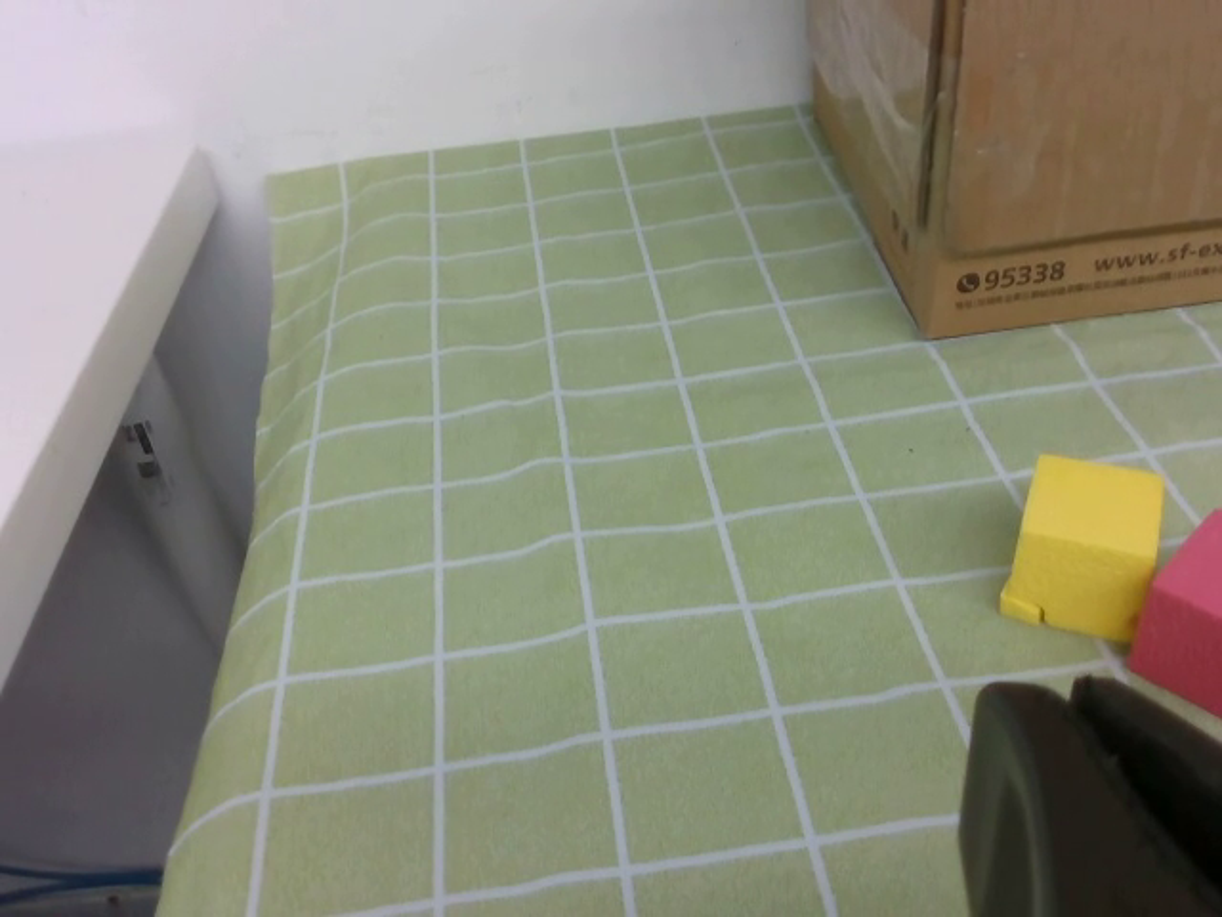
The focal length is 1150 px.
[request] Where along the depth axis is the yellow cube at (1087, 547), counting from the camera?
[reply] 0.327 meters
